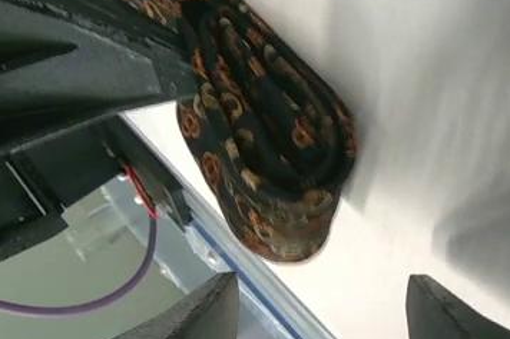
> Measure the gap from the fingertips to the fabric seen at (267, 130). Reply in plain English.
approx 4.0 cm
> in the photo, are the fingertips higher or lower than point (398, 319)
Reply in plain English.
The fingertips are higher in the photo.
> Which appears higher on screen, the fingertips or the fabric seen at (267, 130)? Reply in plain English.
In the photo, the fabric seen at (267, 130) appears higher than the fingertips.
